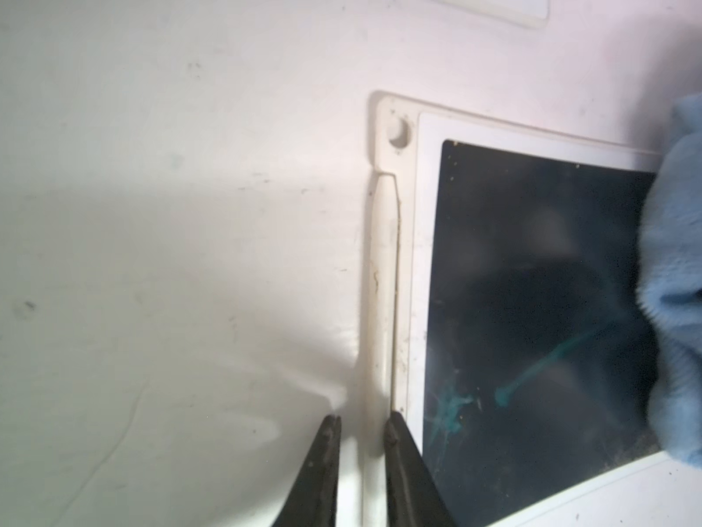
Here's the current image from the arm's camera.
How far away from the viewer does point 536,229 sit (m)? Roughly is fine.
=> Depth: 0.10 m.
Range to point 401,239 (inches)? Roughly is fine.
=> Point 401,239 sits about 4 in away.
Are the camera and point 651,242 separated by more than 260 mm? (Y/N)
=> N.
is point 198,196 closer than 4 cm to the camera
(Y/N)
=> N.
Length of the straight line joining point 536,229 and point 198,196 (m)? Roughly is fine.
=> About 0.11 m.
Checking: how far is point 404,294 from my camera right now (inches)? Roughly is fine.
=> About 4 in.
